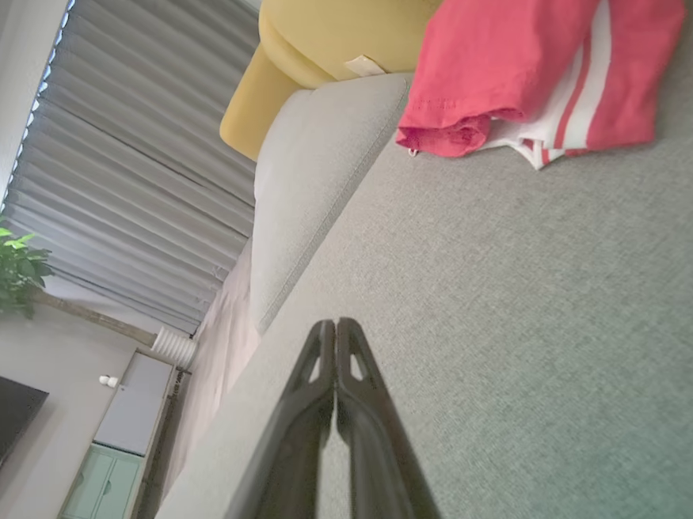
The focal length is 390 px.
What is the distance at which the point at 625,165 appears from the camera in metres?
0.167

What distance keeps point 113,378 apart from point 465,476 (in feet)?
11.869

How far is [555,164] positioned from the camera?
198mm

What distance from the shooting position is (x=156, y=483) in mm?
2364

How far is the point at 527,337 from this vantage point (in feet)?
0.538

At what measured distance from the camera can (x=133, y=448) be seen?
2249 millimetres

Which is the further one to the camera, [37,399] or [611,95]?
[37,399]

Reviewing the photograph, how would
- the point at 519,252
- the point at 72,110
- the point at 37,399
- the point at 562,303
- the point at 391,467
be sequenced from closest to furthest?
the point at 391,467
the point at 562,303
the point at 519,252
the point at 37,399
the point at 72,110

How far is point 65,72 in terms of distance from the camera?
10.539 feet

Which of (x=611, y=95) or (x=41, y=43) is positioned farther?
(x=41, y=43)

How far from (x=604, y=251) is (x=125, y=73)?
4.000m

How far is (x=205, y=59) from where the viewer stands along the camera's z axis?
338.6 centimetres

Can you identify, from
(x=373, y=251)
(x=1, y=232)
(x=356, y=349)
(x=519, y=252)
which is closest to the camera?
(x=356, y=349)

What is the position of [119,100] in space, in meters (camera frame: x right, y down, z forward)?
(-1.933, -1.349, 3.352)

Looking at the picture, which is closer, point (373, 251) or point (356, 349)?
point (356, 349)

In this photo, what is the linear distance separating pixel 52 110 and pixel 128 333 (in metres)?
2.004

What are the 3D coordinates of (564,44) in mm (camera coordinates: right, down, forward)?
(96, -95, 182)

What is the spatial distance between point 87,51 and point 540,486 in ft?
13.619

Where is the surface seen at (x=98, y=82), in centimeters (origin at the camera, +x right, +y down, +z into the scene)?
(-206.8, -147.7, 328.2)

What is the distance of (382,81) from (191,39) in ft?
10.690

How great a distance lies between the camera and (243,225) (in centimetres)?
393.5

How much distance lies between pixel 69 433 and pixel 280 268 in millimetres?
2718

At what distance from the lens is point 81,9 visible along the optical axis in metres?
3.097
